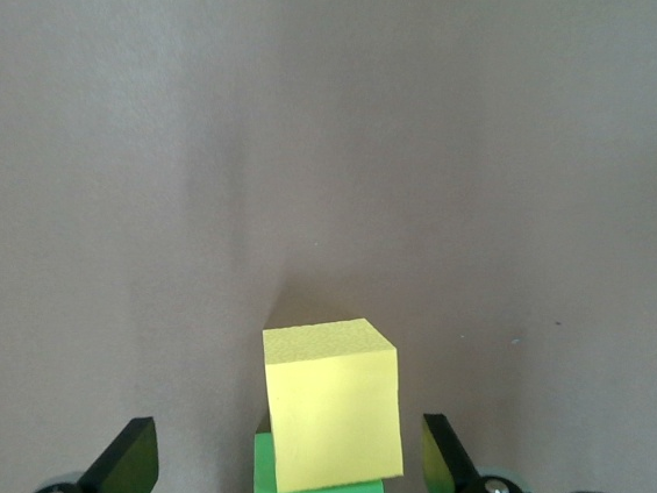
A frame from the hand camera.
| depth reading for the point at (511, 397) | 0.278 m |
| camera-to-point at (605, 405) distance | 0.288 m |
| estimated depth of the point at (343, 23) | 0.245 m |
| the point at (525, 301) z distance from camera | 0.274 m |
